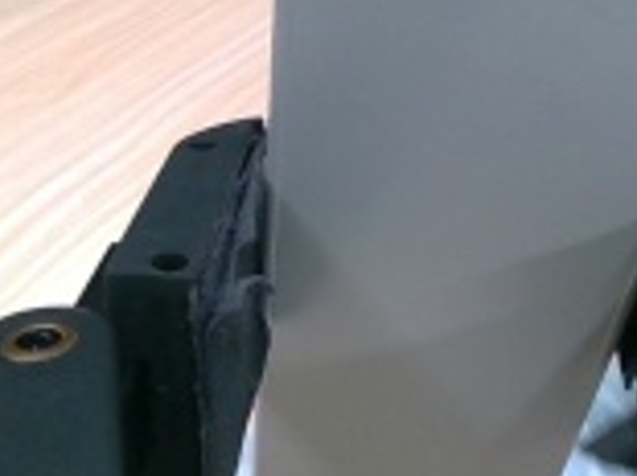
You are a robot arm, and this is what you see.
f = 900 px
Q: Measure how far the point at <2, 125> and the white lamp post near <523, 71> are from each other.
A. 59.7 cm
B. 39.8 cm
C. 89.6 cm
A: B
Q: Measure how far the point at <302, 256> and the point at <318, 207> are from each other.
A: 0.7 cm
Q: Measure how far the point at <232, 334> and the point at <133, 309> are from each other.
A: 1.2 cm
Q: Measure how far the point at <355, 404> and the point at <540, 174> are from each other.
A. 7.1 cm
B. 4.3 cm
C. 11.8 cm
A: B
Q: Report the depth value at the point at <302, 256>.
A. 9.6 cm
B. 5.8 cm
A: A
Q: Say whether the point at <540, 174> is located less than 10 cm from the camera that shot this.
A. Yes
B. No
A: A
